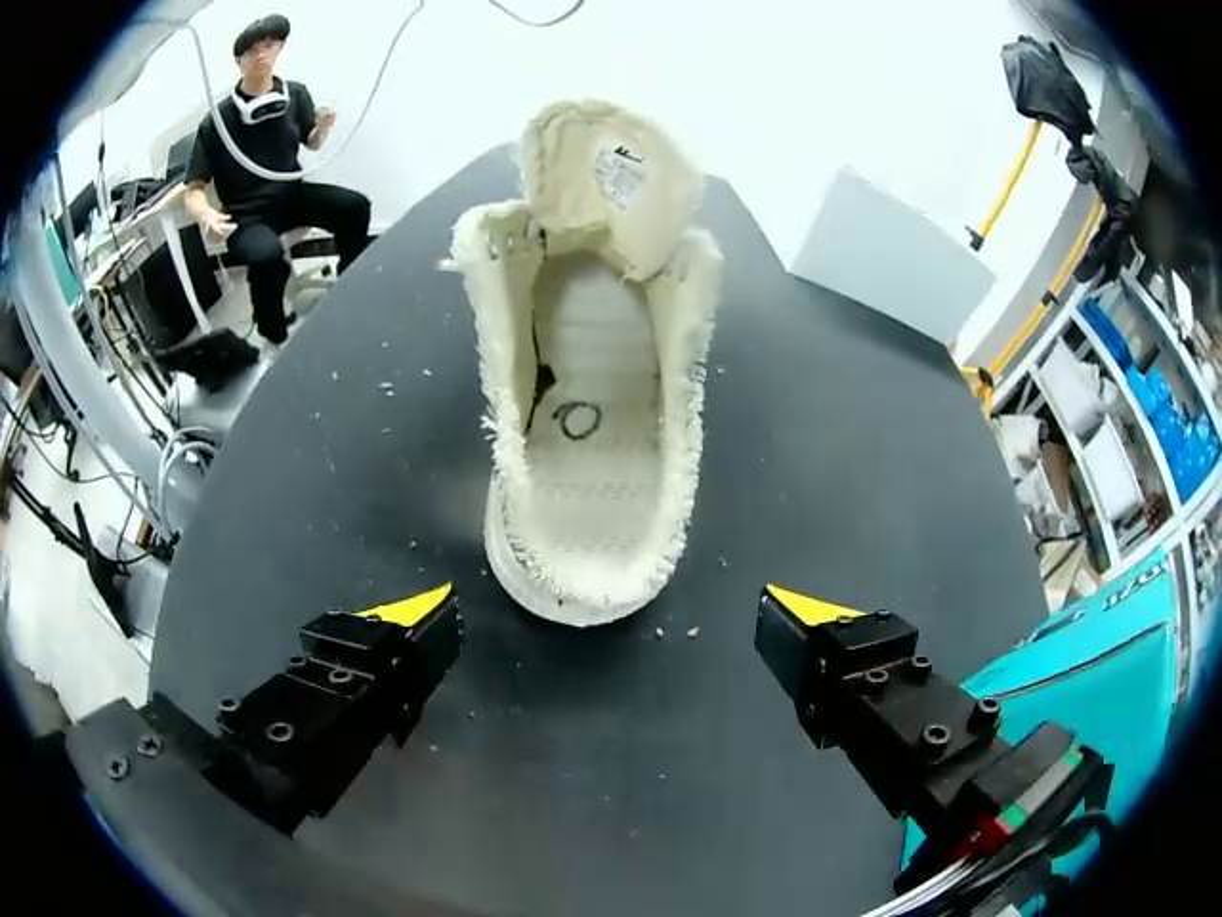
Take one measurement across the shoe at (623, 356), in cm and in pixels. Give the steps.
Real size ≈ 8.0 cm
Edge pixels: (481, 379), (711, 342)
Size in pixels = sqrt((711 - 481)^2 + (379 - 342)^2) = 233 px
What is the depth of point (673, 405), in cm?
13.9
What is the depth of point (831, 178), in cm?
27.9
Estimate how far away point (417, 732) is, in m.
0.110
